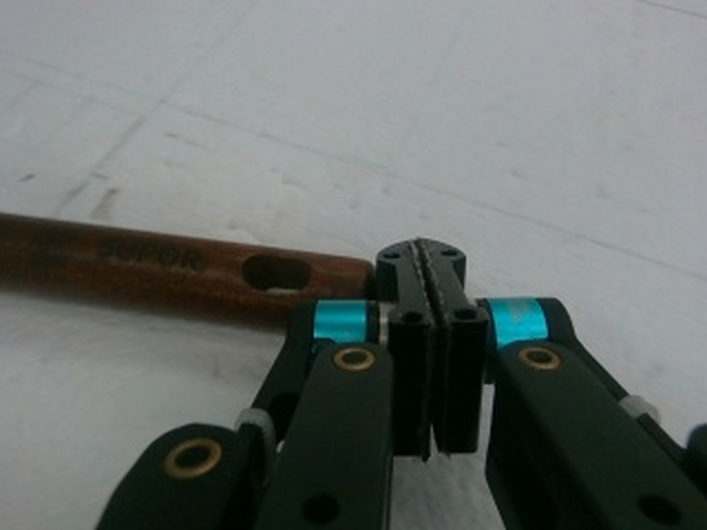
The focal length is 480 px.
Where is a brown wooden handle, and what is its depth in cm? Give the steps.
Location: (151, 270)
Edges: (127, 302), (136, 232)
Size in the image = sqrt((136 - 127)^2 + (302 - 232)^2) = 71 px
Real size: about 1.6 cm
Distance from the camera = focal length * real size / size in the image = 480 * 1.6 / 71 = 10.8 cm
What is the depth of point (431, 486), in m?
0.09
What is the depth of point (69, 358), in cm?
10.4
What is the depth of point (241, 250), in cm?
9.7
